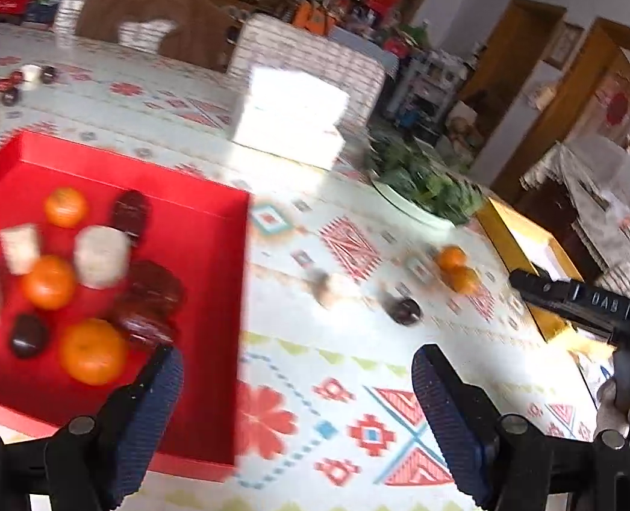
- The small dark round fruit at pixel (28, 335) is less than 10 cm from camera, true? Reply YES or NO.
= NO
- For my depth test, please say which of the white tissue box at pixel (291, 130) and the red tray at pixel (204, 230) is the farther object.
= white tissue box
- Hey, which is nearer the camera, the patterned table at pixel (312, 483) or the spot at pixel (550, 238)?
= patterned table at pixel (312, 483)
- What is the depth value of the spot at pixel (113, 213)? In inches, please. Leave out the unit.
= 9.6
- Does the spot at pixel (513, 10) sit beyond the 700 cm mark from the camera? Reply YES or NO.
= NO
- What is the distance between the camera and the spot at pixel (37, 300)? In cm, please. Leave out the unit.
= 17.2
